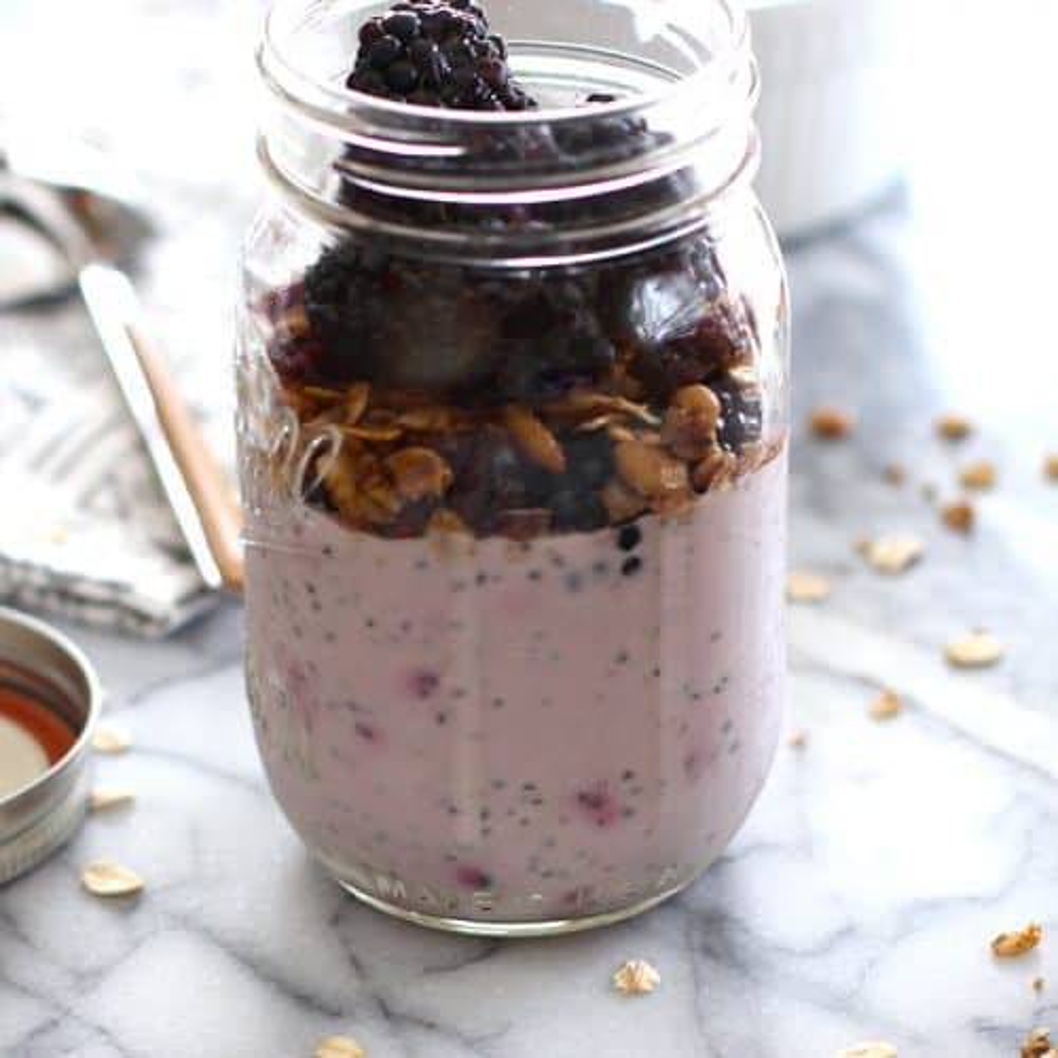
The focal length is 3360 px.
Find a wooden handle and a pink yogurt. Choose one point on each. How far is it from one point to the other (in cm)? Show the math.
Wooden handle: at (195, 466), depth ≈ 60.5 cm
Pink yogurt: at (521, 705), depth ≈ 48.2 cm
Offset across the image ≈ 6.9 cm
Depth offset = 60.5 - 48.2 = 12.3 cm
Straight-line distance = √(offset across the image² + depth offset²) = √(6.9² + 12.3²) = 14.1 cm
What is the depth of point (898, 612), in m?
0.60
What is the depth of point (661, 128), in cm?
46.4
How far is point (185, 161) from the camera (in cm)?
74.2
